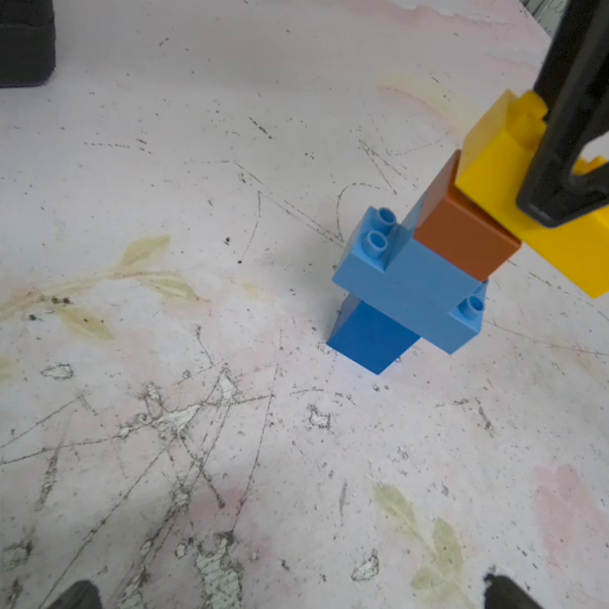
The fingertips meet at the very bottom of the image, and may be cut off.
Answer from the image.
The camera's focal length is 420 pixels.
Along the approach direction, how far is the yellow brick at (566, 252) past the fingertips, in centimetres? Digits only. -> 7.6
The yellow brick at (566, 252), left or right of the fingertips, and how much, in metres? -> 0.089 to the right
